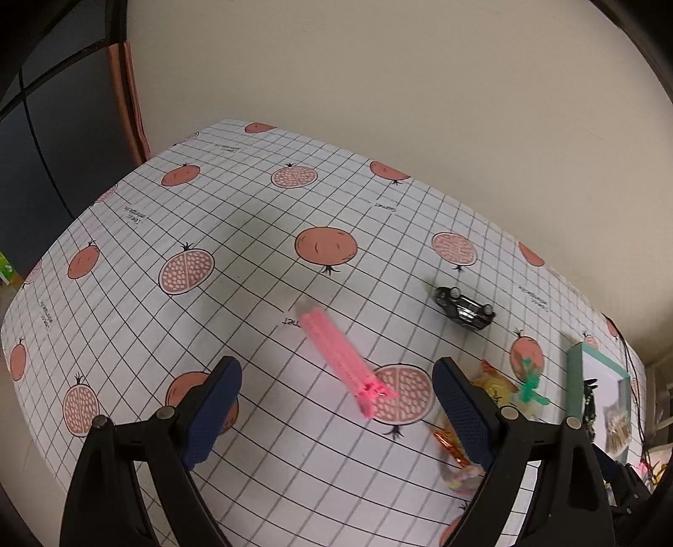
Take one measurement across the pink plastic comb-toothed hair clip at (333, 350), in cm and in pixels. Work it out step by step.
Physical size ≈ 9.6 cm
Opposite edges: (303, 314), (375, 399)
Size in the image = √((375 - 303)² + (399 - 314)²) = 111 px
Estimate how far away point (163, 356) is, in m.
0.20
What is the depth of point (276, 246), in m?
0.29
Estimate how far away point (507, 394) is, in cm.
19.9
